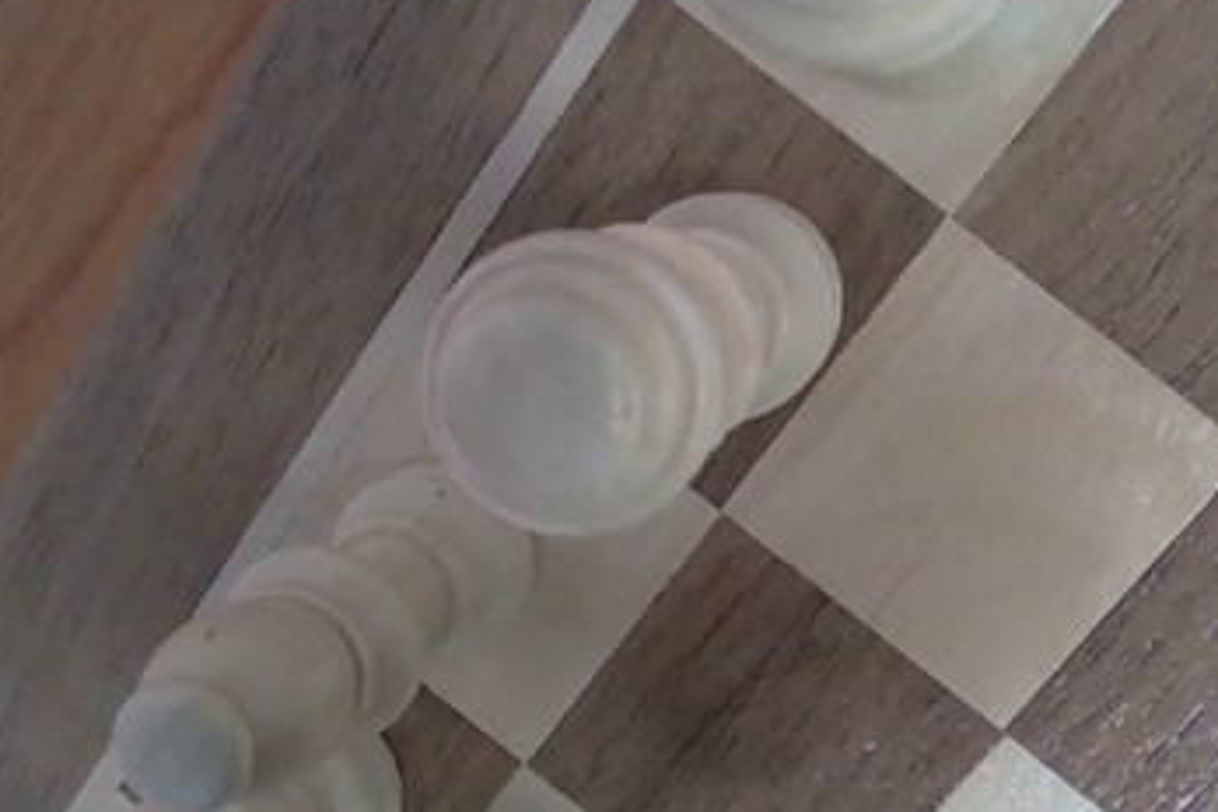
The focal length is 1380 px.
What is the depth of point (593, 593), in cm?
11.9
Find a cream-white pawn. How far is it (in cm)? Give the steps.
Location: (593, 355)
Edge pixels: (604, 230), (668, 499)
Size in pixels = sqrt((668 - 604)^2 + (499 - 230)^2) = 277 px
True size: about 1.4 cm
Distance from the camera = focal length * true size / size in pixels = 1380 * 1.4 / 277 = 7.0 cm
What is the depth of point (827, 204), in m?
0.108
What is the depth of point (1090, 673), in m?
0.111
